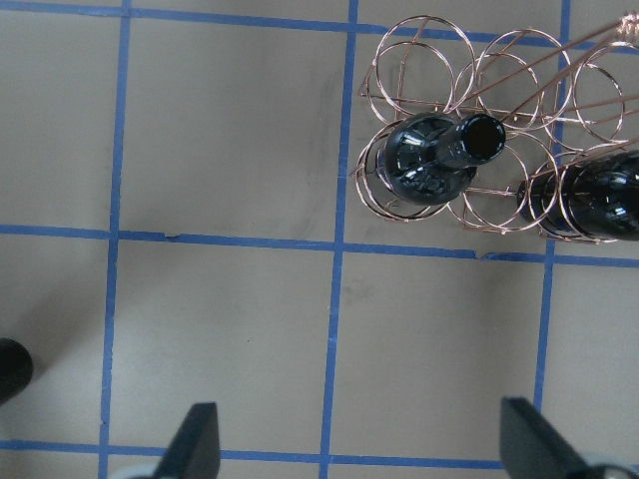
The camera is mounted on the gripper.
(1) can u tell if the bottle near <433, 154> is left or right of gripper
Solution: My answer: right.
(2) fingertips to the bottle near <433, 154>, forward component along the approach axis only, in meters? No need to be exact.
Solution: That'd be 0.16 meters.
